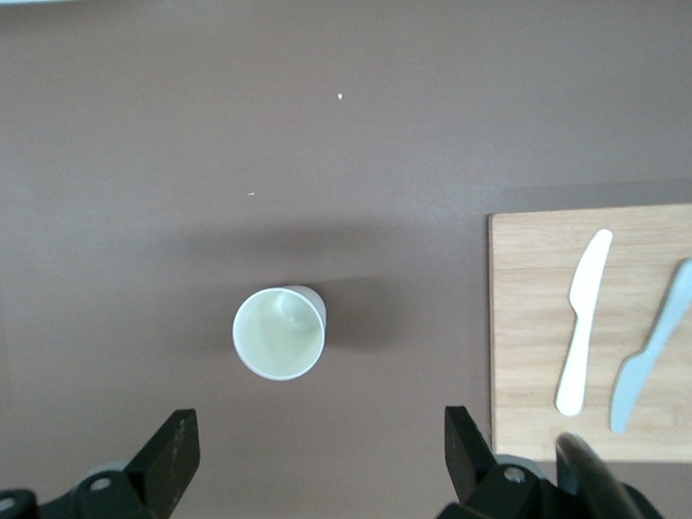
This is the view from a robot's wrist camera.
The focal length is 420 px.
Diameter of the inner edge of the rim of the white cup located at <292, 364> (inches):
3 in
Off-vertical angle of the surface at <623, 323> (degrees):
89 deg
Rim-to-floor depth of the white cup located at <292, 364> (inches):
3 in
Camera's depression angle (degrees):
82 deg
